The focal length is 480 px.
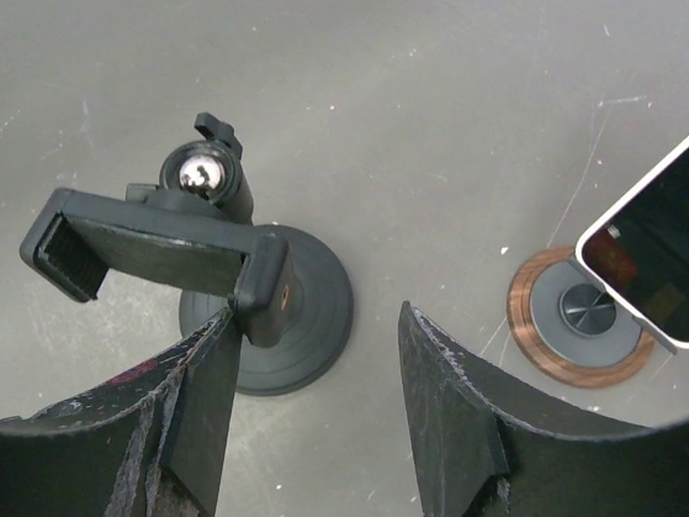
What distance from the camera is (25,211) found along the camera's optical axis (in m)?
0.34

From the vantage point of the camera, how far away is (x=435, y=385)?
99mm

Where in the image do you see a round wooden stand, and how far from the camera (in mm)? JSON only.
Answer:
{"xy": [577, 316], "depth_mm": 307}

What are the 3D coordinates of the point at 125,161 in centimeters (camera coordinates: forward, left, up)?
(35.6, 16.5, 7.3)

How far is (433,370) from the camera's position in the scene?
10.1 centimetres

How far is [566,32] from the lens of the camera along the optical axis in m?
0.41

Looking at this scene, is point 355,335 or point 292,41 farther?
point 292,41

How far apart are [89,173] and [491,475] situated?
36.7 cm

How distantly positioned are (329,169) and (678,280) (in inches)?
8.83

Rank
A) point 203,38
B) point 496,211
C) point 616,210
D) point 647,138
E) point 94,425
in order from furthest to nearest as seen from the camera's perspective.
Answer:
point 203,38 → point 647,138 → point 496,211 → point 616,210 → point 94,425

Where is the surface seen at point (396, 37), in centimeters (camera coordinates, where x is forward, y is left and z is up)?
(40.2, -4.3, 18.5)

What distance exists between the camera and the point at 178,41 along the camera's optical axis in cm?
39.7

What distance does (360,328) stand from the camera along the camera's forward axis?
31.5 centimetres

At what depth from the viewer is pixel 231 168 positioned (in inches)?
6.05

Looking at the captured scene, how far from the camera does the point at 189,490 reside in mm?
90

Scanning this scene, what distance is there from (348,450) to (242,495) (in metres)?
0.07

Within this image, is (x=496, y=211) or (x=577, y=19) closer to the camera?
(x=496, y=211)

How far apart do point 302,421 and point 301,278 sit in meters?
0.09
